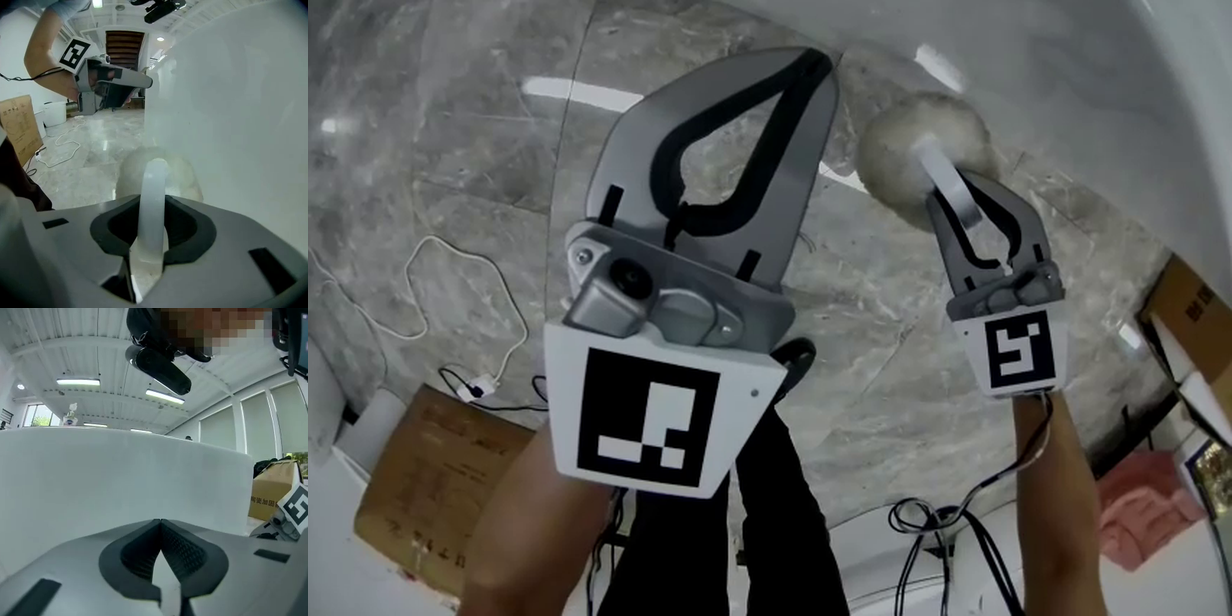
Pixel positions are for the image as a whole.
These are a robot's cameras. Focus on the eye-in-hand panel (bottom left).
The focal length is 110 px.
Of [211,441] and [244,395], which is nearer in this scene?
[244,395]

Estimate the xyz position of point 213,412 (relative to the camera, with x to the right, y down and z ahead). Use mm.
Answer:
(1969, -1707, 3120)

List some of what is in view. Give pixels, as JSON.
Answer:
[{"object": "brown cardboard box", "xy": [273, 493]}]

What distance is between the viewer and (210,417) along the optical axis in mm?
3307

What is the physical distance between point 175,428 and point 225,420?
2.65m

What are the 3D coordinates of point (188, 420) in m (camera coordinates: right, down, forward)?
(1.468, -1.802, 4.297)

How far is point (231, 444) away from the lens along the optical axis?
8.575 ft

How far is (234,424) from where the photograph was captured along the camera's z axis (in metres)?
2.48

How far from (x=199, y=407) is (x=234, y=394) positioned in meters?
1.26

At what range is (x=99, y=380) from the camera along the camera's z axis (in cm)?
204.6

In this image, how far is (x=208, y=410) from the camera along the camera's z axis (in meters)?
3.29

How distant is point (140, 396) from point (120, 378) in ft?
2.94

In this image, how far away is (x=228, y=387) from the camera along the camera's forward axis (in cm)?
216.7

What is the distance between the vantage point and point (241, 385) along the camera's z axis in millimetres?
1859

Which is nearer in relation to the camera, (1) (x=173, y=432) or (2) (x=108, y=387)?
(2) (x=108, y=387)

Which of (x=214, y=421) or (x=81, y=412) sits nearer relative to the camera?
(x=214, y=421)

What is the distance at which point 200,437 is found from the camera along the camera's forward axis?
3768 mm

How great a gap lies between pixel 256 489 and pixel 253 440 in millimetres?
2011
